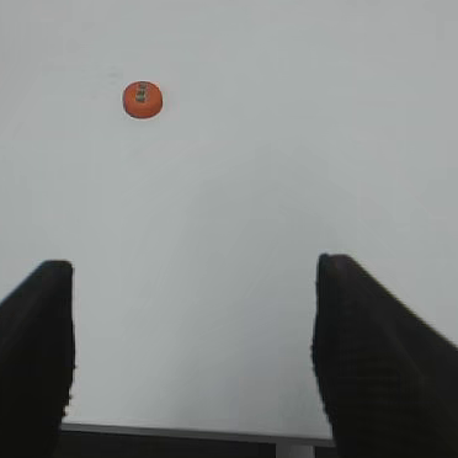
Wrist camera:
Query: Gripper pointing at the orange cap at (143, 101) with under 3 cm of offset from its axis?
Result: no
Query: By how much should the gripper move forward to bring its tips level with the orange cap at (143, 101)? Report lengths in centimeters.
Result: 30.1 cm or so.
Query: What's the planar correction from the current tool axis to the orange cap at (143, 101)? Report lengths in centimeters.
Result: You'd move 3.1 cm to the left and 5.1 cm down.
